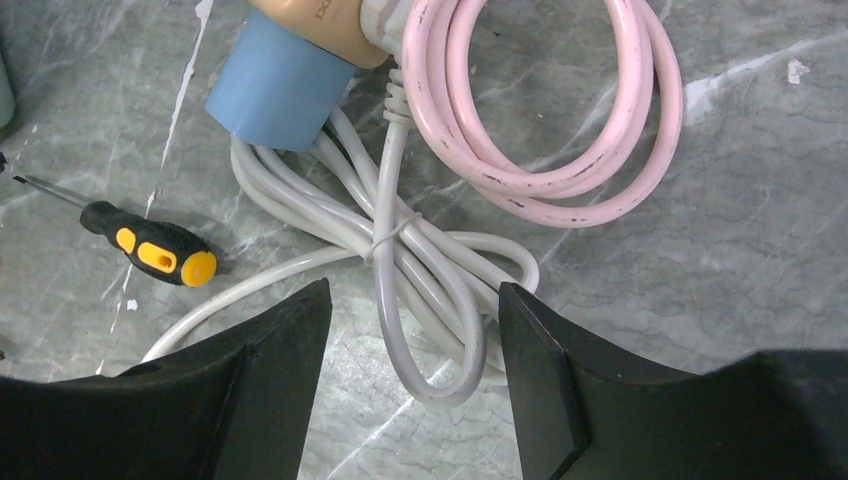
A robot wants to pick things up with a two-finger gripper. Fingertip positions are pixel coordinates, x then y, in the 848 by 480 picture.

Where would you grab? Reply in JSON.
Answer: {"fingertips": [[376, 315], [504, 411]]}

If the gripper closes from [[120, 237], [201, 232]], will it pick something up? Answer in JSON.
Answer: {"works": false, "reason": "too_narrow"}

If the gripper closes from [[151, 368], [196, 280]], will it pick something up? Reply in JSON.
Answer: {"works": false, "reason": "finger_hits_object"}

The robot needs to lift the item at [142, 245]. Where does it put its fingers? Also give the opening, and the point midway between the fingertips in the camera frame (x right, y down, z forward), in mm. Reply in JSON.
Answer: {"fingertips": [[143, 282], [181, 190]], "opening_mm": 53, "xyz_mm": [-137, 0, 220]}

